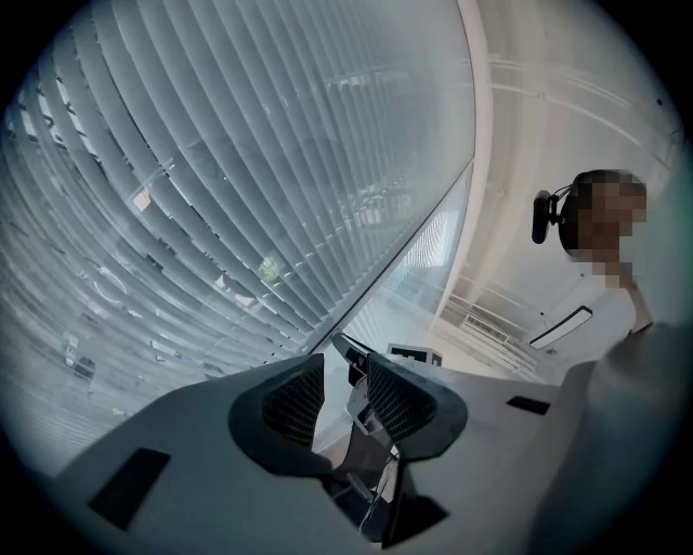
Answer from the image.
The spot at pixel (342,188) is at a depth of 21.1 centimetres.
Of the spot at pixel (208,256) and the spot at pixel (470,322), the one nearer the lens is the spot at pixel (208,256).
The range from the camera to the spot at pixel (419,233) is 44.6 centimetres.
The spot at pixel (342,188) and the spot at pixel (419,233) sit about 32.2 centimetres from each other.
Of the spot at pixel (332,188) and the spot at pixel (252,253), the one sitting further away is the spot at pixel (332,188).
The picture puts the spot at pixel (211,285) at a depth of 14.6 centimetres.
Measured in 3D, the distance from the spot at pixel (211,285) to the spot at pixel (208,256) is 3.3 centimetres.
The direct distance between the spot at pixel (332,188) and the spot at pixel (470,322) works out to 344.1 centimetres.
